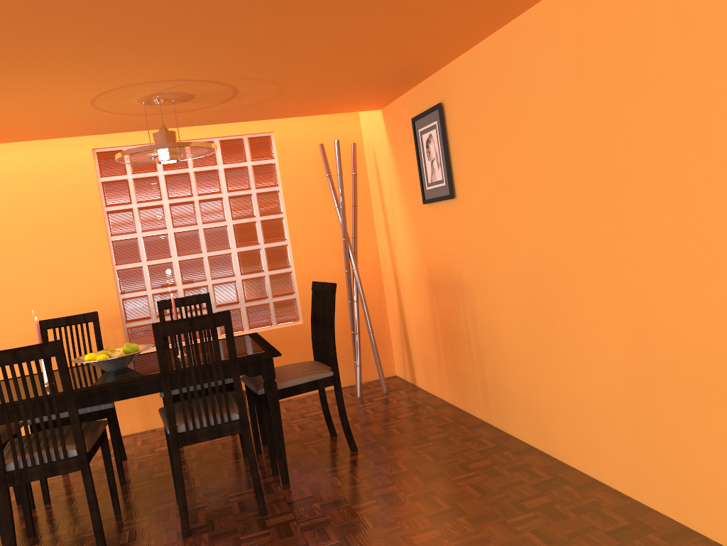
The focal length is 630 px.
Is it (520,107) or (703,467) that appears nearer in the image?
(703,467)

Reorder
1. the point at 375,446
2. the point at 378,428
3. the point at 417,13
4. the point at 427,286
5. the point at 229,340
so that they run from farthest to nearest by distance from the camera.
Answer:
the point at 427,286, the point at 378,428, the point at 375,446, the point at 229,340, the point at 417,13

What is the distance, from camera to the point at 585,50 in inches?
78.6

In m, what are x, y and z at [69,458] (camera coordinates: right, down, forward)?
(-1.04, 0.66, 2.23)

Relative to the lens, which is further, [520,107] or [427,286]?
[427,286]

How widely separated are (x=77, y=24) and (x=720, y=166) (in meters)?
1.78

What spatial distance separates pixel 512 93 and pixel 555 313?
86cm

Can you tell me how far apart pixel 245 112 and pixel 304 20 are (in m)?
1.35

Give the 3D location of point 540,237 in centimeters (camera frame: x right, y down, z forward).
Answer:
(68, -13, 240)

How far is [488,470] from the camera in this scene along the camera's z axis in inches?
99.4

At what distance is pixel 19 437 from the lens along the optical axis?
7.14 feet

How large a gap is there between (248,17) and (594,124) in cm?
113

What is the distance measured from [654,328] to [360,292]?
219 cm

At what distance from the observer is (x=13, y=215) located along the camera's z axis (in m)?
3.59

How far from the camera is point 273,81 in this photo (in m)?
2.74

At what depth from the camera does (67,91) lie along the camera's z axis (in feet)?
7.97

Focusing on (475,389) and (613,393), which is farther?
(475,389)

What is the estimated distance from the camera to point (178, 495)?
2.33m

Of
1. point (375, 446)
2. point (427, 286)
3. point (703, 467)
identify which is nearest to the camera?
point (703, 467)

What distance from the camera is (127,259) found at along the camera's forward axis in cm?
379

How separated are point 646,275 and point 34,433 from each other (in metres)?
2.09

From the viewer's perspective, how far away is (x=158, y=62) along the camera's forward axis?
2.24 m

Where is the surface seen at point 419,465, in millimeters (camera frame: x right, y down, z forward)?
(237, 817, 2679)
